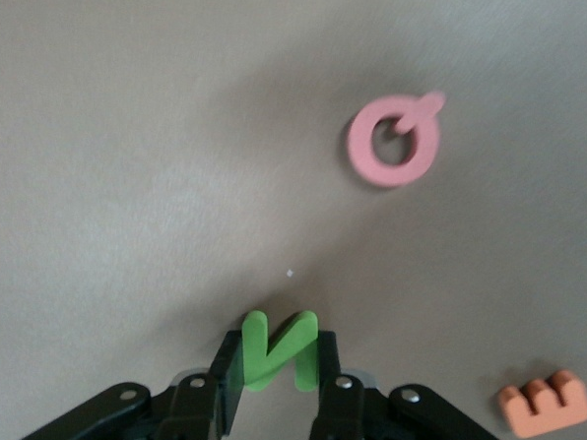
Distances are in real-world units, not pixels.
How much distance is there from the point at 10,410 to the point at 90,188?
0.108 m

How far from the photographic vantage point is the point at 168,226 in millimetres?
155

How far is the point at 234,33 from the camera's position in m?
0.142

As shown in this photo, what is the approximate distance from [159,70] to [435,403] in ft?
0.480

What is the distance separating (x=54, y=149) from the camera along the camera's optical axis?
15.1 cm

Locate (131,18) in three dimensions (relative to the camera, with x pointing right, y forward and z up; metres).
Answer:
(-0.060, 0.142, 0.074)

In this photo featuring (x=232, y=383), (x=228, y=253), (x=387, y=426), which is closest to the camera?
(x=387, y=426)

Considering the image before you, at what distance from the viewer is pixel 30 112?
0.149 metres

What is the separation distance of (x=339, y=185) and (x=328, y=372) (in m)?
0.069

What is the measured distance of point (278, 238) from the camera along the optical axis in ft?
0.506

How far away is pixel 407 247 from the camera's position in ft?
0.503

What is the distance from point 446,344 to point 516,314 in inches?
1.25

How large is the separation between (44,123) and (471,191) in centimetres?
16.9

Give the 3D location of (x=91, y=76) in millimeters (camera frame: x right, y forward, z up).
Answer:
(-76, 146, 54)

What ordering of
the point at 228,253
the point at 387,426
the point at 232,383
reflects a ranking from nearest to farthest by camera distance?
the point at 387,426
the point at 232,383
the point at 228,253

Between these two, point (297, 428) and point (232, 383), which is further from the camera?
point (297, 428)

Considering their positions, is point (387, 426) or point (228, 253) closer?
point (387, 426)

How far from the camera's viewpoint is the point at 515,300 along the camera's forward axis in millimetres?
156

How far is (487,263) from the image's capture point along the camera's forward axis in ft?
0.504

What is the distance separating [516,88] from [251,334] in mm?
140

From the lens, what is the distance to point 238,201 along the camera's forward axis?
0.152m

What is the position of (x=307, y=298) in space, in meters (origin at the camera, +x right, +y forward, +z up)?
(0.006, 0.158, -0.033)

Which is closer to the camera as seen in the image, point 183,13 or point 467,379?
point 183,13
